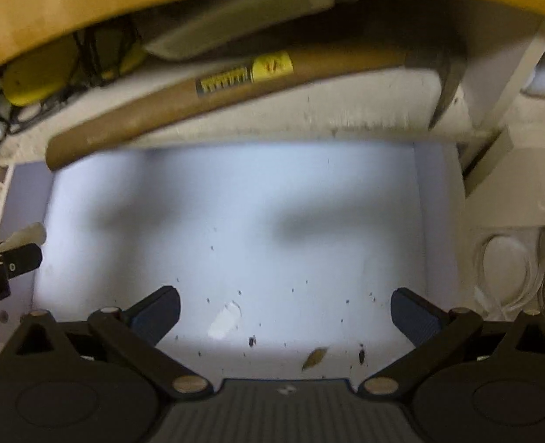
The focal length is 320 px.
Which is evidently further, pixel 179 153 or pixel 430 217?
pixel 179 153

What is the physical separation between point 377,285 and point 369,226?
5.2 cm

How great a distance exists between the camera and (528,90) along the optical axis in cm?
18.3

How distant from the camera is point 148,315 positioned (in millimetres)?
100

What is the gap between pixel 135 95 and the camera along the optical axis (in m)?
0.249

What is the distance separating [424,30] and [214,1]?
0.157 meters

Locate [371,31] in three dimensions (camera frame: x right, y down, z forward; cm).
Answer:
(7.3, -14.2, 20.6)

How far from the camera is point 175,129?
0.744ft

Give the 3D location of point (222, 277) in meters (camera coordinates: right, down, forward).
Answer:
(-0.044, 0.049, 0.283)

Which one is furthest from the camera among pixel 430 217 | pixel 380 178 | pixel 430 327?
pixel 380 178

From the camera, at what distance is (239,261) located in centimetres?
28.5

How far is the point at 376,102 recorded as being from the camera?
0.211 meters

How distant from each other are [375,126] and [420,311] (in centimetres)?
14.3

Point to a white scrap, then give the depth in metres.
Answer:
(224, 319), 0.272 metres

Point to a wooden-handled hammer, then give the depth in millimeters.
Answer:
(216, 91), 205 millimeters

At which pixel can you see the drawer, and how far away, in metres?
(242, 214), 0.297 metres

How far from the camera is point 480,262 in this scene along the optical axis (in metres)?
0.344

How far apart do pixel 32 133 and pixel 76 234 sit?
0.401ft

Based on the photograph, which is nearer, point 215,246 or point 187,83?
point 187,83

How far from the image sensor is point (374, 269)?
10.46 inches
